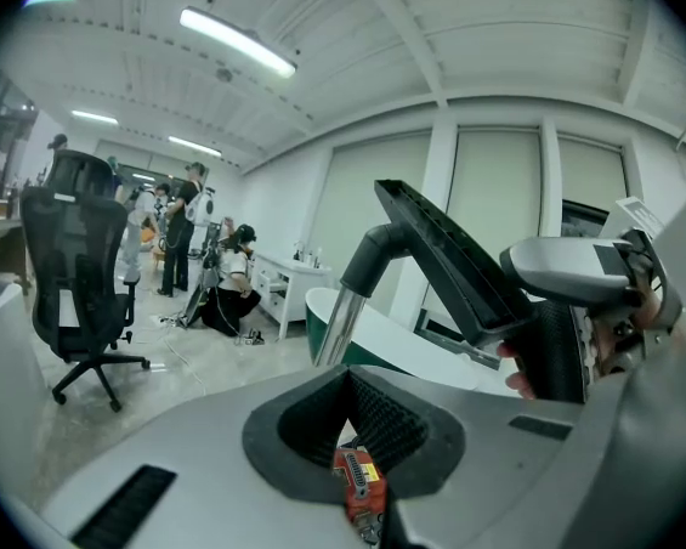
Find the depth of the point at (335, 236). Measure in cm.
232.8 cm
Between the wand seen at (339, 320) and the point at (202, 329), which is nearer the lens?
the wand seen at (339, 320)
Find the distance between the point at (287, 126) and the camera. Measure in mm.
2605 mm
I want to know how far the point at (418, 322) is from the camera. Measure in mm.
1761 mm
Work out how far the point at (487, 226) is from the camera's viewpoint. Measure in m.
1.242 m
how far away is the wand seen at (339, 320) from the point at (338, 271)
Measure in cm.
204.2 cm
